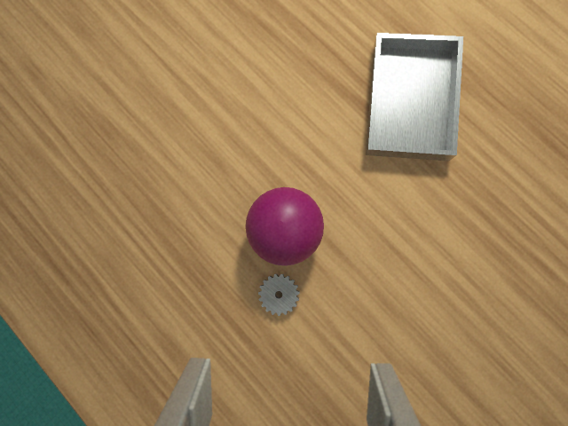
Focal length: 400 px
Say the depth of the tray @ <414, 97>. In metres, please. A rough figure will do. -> about 0.32 m
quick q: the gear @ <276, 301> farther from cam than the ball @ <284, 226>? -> yes
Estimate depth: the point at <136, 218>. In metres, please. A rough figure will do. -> about 0.33 m
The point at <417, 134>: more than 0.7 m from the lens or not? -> no
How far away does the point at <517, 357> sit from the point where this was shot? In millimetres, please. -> about 294 mm
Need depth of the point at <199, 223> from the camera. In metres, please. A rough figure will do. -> about 0.33 m
